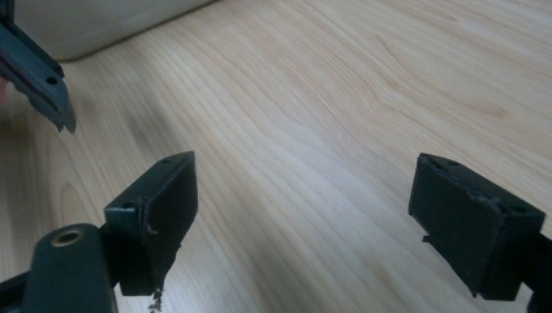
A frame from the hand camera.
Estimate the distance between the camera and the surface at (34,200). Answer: Approximately 155 millimeters
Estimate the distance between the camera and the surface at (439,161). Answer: Approximately 85 millimeters
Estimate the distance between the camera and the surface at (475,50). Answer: Approximately 192 millimeters
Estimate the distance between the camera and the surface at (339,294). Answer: Approximately 117 millimeters
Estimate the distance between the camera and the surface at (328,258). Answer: Approximately 125 millimeters
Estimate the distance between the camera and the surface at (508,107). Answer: Approximately 163 millimeters
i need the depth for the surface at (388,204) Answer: Approximately 136 millimeters
